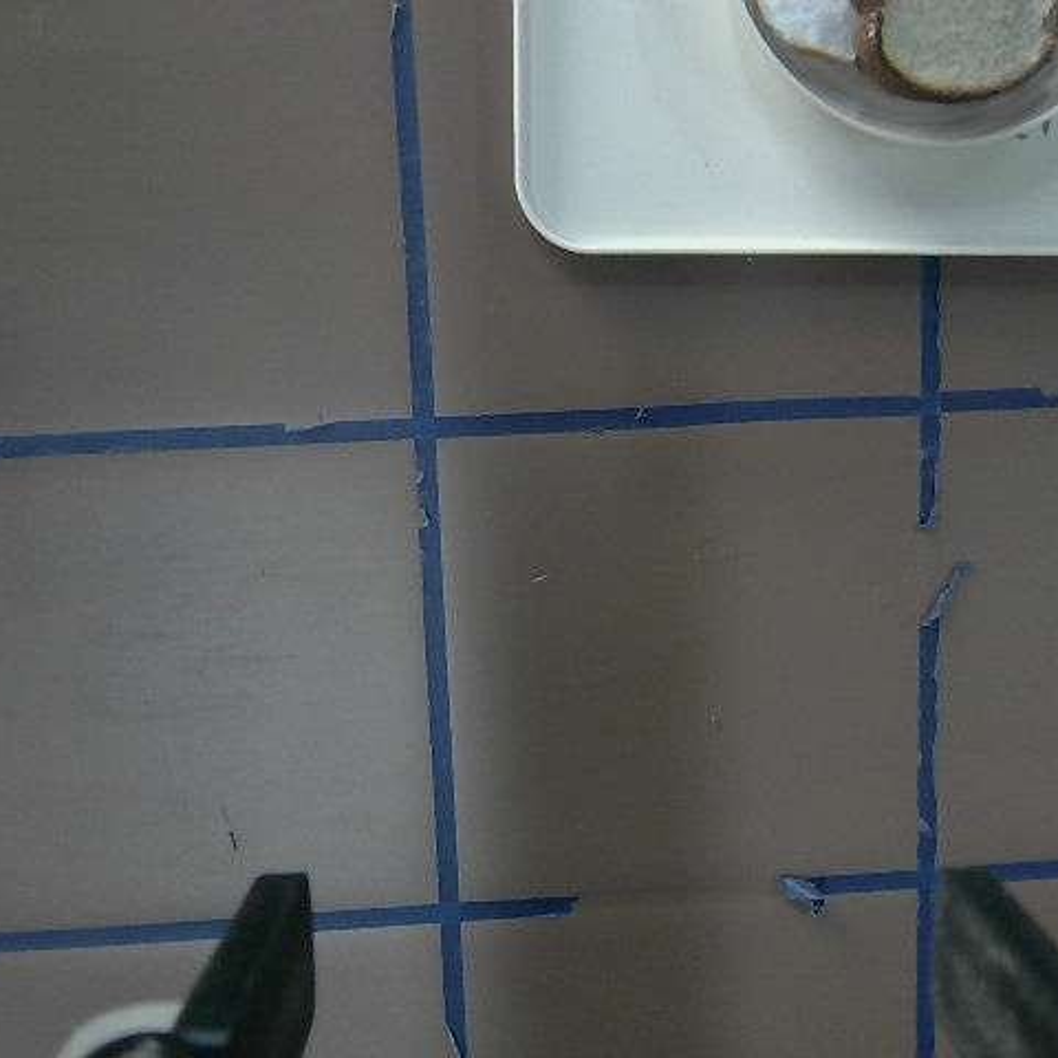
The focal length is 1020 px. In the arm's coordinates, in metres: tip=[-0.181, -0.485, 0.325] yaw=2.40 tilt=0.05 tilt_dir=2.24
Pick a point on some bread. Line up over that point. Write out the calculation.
Bread: pixel (933, 49)
Where the gripper would land: (527, 574)
Offset right in the image ≈ 0.168 m
Offset up in the image ≈ 0.226 m
Image right, in the arm's axes = (cos(yaw), sin(yaw)) = (cos(2.40), sin(2.40)) = (-0.737, 0.675)
Image up, in the arm's axes = (-sin(yaw), cos(yaw)) = (-0.675, -0.737)
Move = offset right * image right + offset up * image up = 0.168 * (-0.737, 0.675) + 0.226 * (-0.675, -0.737) = (-0.276, -0.053) m
Goal = tip + move = (-0.181, -0.485) + (-0.276, -0.053) = (-0.457, -0.538) m
Length of the move = sqrt((-0.276)^2 + (-0.053)^2) = 0.281 m
Lined up before the move (within 0.02 m)? 0.281 >= 0.02, so no
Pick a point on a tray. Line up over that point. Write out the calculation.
Tray: pixel (664, 137)
Where the gripper would land: (527, 574)
Offset right in the image ≈ 0.065 m
Offset up in the image ≈ 0.202 m
Image right, in the arm's axes = (cos(yaw), sin(yaw)) = (cos(2.40), sin(2.40)) = (-0.737, 0.675)
Image up, in the arm's axes = (-sin(yaw), cos(yaw)) = (-0.675, -0.737)
Move = offset right * image right + offset up * image up = 0.065 * (-0.737, 0.675) + 0.202 * (-0.675, -0.737) = (-0.184, -0.105) m
Goal = tip + move = (-0.181, -0.485) + (-0.184, -0.105) = (-0.365, -0.590) m
Length of the move = sqrt((-0.184)^2 + (-0.105)^2) = 0.212 m
Lined up before the move (within 0.02 m)? 0.212 >= 0.02, so no
